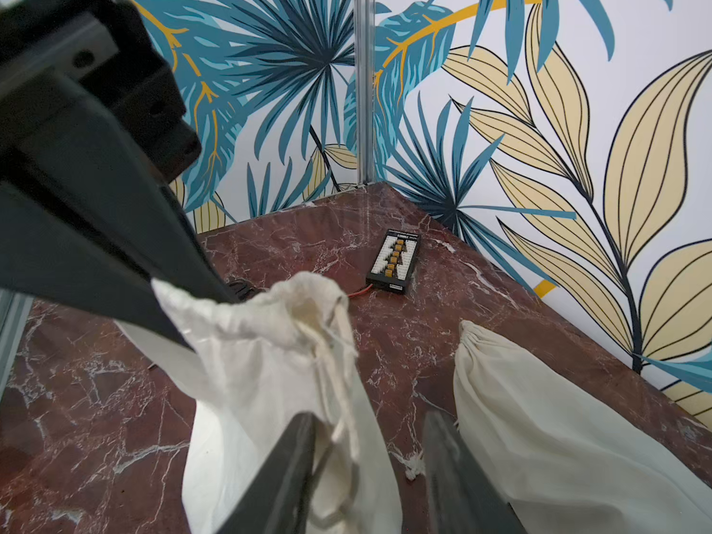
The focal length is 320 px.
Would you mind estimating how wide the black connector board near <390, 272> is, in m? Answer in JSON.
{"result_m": 0.068}

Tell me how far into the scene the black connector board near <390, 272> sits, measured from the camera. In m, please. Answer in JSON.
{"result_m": 0.539}

